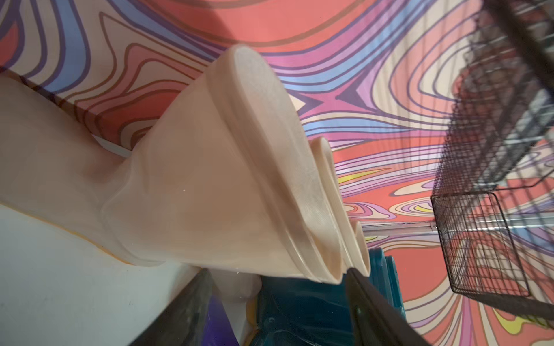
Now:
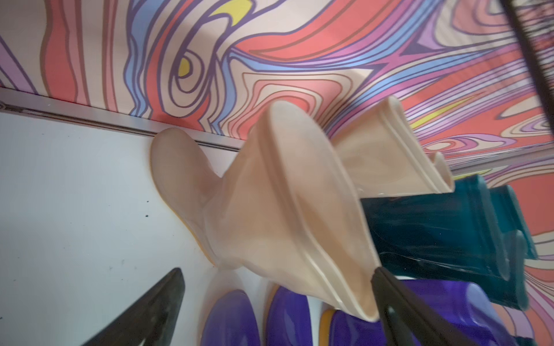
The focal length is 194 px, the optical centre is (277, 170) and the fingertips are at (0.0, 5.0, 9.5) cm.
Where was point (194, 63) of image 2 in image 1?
out of view
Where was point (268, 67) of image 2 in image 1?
[156, 27]
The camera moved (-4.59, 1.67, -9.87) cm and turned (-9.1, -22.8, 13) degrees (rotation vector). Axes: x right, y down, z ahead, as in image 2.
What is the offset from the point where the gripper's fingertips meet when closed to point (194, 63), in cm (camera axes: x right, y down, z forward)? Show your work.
Same point in image 1: out of view, so can't triangulate
Depth ~ 25.1 cm
Right of the camera ~ -10.8 cm
Down from the camera ~ -13.1 cm
From the fingertips = (right, down, depth) - fingertips = (-10.8, -13.1, 25.1) - (0.0, 5.0, 9.5) = (-10.8, -18.1, 15.6) cm
Between the fingers? no
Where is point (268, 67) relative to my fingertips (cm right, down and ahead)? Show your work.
Same point in image 1: (156, 27)
Lens distortion: small
With the camera's turn undone = (156, 27) rotated by (9.1, 22.8, -13) degrees = (209, 28)
Disparity in x = 209 - 268 = -59 px
Pixels from centre = 209 - 277 = -68 px
Depth = (focal length * move right - pixels from centre * move ahead) / disparity = (194 * (-4.59) - (-68) * (-9.87)) / (-59) = (-890.46 - 671.16) / (-59) = -1561.62 / (-59) = 26.5 cm
Right of the camera ~ -1.3 cm
Down from the camera ~ -13.1 cm
From the fingertips = (right, down, depth) - fingertips = (-1.3, -13.1, 26.5) - (0.0, 5.0, 9.5) = (-1.3, -18.1, 17.0) cm
Between the fingers? no
